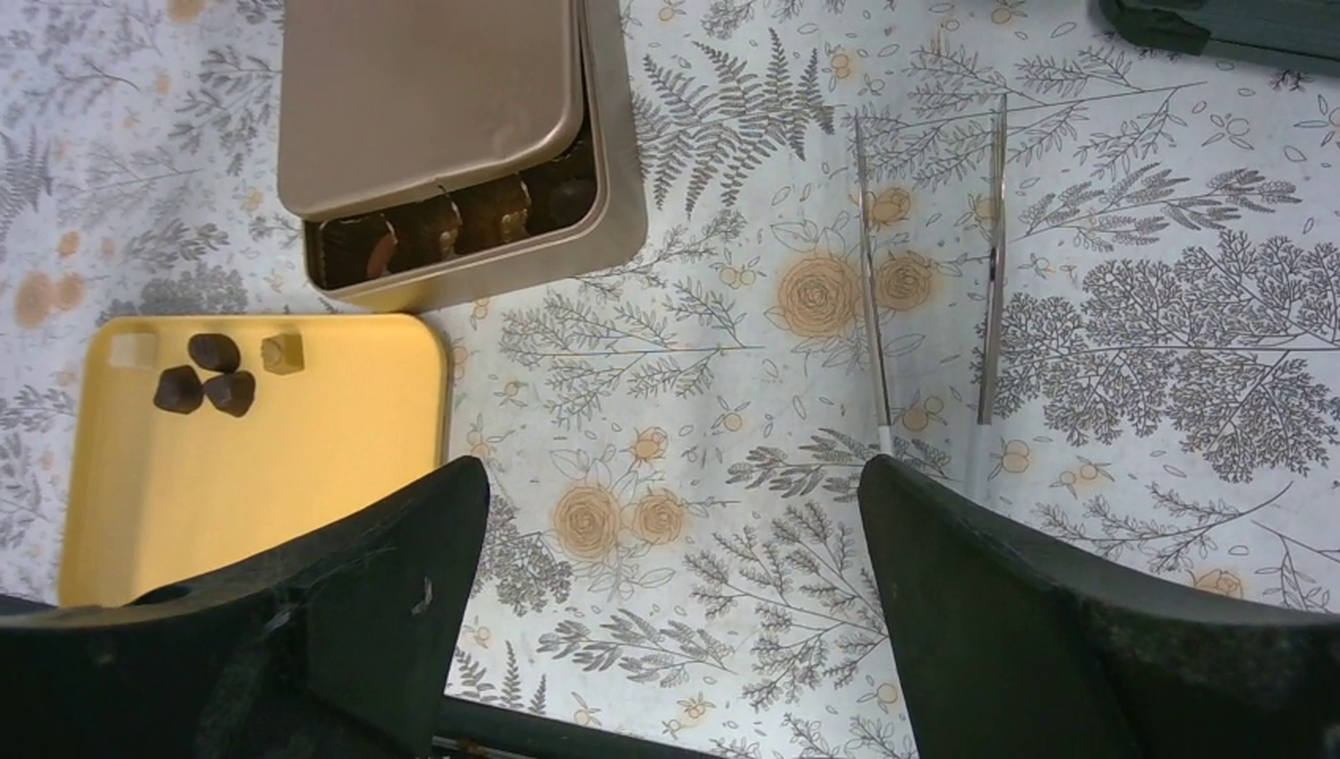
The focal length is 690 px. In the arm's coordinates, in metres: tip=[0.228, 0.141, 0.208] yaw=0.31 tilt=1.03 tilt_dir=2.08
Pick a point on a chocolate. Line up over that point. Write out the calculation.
Chocolate: pixel (233, 394)
Where the gripper would land: (806, 469)
Error right in the image: about -0.364 m
Error up in the image: about 0.049 m
Image right, in the arm's axes = (cos(yaw), sin(yaw)) = (cos(0.31), sin(0.31)) = (0.952, 0.305)
Image up, in the arm's axes = (-sin(yaw), cos(yaw)) = (-0.305, 0.952)
Move = error right * image right + error up * image up = -0.364 * (0.952, 0.305) + 0.049 * (-0.305, 0.952) = (-0.361, -0.064) m
New position = tip + move = (0.228, 0.141) + (-0.361, -0.064) = (-0.133, 0.077) m
Distance to move = sqrt((-0.361)^2 + (-0.064)^2) = 0.367 m
Lined up to begin with (within 0.02 m)? 0.367 >= 0.02, so no
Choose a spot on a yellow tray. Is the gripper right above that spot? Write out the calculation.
Yellow tray: pixel (299, 475)
Where the gripper would land: (806, 469)
Error right in the image: about -0.321 m
Error up in the image: about -0.002 m
Image right, in the arm's axes = (cos(yaw), sin(yaw)) = (cos(0.31), sin(0.31)) = (0.952, 0.305)
Image up, in the arm's axes = (-sin(yaw), cos(yaw)) = (-0.305, 0.952)
Move = error right * image right + error up * image up = -0.321 * (0.952, 0.305) + (-0.002) * (-0.305, 0.952) = (-0.305, -0.100) m
New position = tip + move = (0.228, 0.141) + (-0.305, -0.100) = (-0.077, 0.041) m
Distance to move = sqrt((-0.305)^2 + (-0.100)^2) = 0.321 m
Lined up (within 0.02 m)? 0.321 >= 0.02, so no
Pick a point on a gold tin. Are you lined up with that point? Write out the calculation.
Gold tin: pixel (621, 190)
Where the gripper would land: (806, 469)
Error right in the image: about -0.083 m
Error up in the image: about 0.140 m
Image right, in the arm's axes = (cos(yaw), sin(yaw)) = (cos(0.31), sin(0.31)) = (0.952, 0.305)
Image up, in the arm's axes = (-sin(yaw), cos(yaw)) = (-0.305, 0.952)
Move = error right * image right + error up * image up = -0.083 * (0.952, 0.305) + 0.140 * (-0.305, 0.952) = (-0.122, 0.108) m
New position = tip + move = (0.228, 0.141) + (-0.122, 0.108) = (0.106, 0.249) m
Distance to move = sqrt((-0.122)^2 + 0.108^2) = 0.163 m
Lined up (within 0.02 m)? 0.163 >= 0.02, so no
